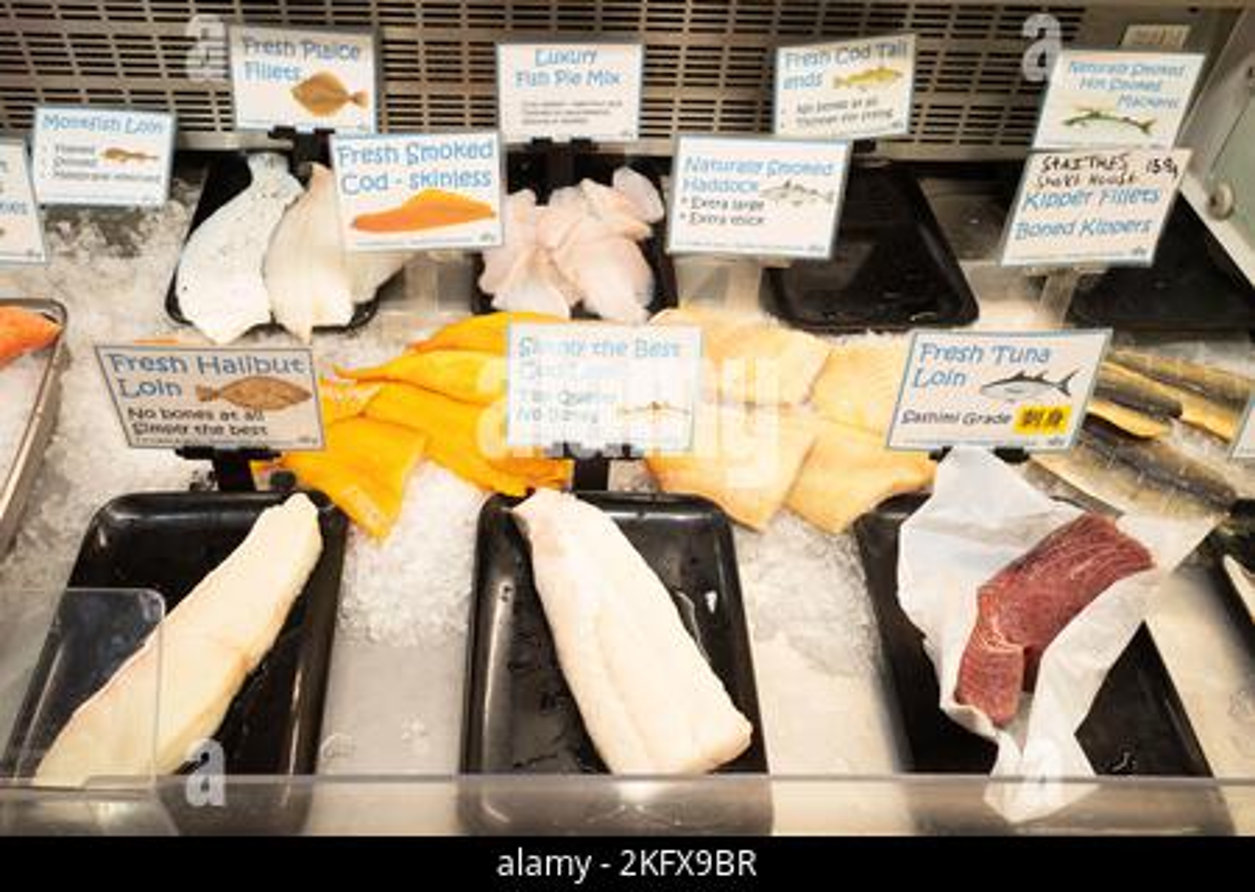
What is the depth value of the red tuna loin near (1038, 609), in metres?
1.226
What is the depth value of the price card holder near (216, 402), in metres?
1.229
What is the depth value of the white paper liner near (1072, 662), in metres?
1.201
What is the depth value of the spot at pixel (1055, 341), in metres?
1.233
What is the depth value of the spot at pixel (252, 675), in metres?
1.200
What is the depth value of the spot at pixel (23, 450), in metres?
1.287
